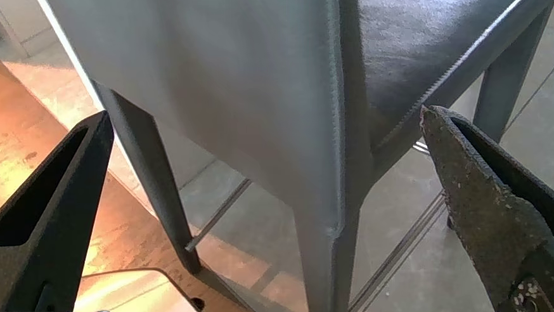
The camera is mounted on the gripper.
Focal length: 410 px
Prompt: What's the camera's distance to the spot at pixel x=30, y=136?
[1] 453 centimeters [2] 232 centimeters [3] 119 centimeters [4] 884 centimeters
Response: 3

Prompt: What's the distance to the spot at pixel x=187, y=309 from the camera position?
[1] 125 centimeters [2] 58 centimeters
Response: 2

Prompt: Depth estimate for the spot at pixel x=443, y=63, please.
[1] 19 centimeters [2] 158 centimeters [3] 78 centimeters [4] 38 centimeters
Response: 4

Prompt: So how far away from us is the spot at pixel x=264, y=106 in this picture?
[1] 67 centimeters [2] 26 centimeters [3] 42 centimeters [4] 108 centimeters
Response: 2

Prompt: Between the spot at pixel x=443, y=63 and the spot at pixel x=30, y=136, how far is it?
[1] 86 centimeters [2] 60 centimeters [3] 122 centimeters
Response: 3

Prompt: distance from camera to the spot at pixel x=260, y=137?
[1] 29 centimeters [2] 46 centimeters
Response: 1

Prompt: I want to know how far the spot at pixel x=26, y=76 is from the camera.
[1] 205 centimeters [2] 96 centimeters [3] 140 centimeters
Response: 3

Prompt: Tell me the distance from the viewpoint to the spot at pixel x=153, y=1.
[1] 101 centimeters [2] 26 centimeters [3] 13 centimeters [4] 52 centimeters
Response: 2

